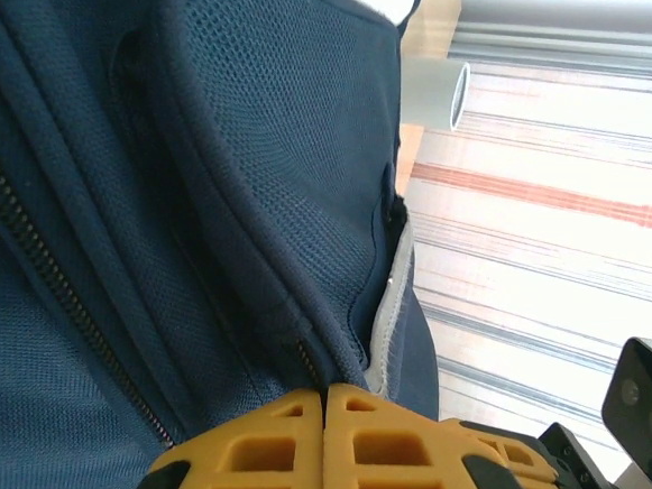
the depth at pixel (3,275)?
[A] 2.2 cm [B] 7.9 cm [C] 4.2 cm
B
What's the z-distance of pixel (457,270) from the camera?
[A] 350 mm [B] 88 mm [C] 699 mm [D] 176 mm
C
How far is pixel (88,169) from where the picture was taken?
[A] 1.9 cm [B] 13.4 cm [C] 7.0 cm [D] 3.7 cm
C
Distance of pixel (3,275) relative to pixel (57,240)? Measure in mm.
17 mm
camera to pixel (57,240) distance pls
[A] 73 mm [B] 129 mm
A
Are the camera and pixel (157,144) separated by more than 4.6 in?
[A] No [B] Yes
A
